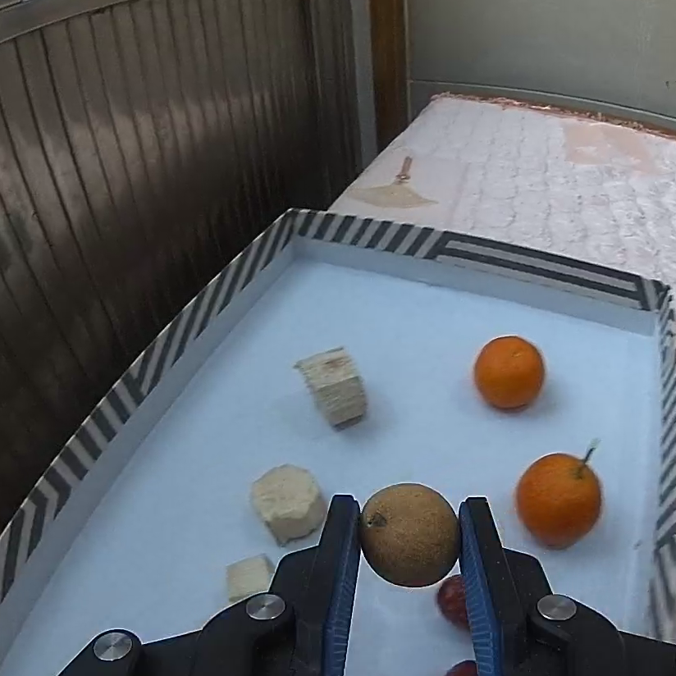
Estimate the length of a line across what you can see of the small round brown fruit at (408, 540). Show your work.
True size ≈ 2.4 cm
Endpoints: (408, 483), (408, 586)
Size in pixels = 586 - 483 = 103 px
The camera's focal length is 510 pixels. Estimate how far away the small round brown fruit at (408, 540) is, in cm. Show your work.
Distance from the camera = focal length × true size / size in pixels = 510 × 2.4 / 103 = 11.9 cm
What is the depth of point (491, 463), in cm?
20.6
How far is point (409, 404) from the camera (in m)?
0.228
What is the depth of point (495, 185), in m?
0.391
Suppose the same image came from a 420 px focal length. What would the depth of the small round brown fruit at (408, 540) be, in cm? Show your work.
Distance from the camera = focal length × true size / size in pixels = 420 × 2.4 / 103 = 9.8 cm
